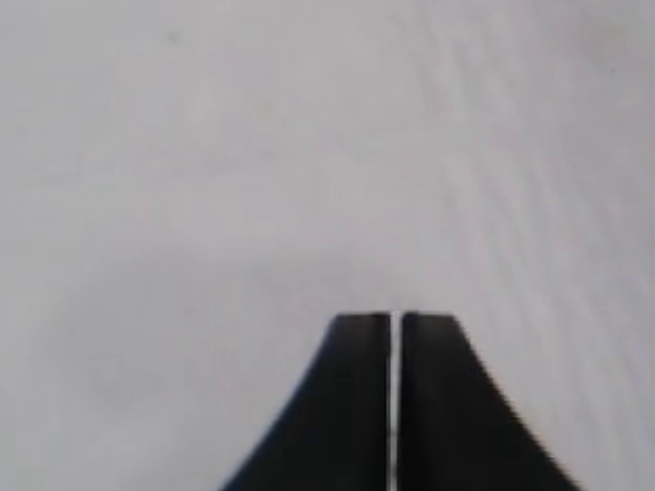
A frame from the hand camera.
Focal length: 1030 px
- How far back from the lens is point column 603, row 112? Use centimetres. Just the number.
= 29.5
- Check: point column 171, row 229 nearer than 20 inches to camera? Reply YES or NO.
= YES
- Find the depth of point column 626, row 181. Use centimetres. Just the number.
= 28.3
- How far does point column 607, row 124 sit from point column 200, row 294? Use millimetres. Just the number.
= 125
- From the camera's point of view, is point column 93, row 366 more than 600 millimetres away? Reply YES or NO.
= NO
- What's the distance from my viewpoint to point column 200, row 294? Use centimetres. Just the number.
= 25.9
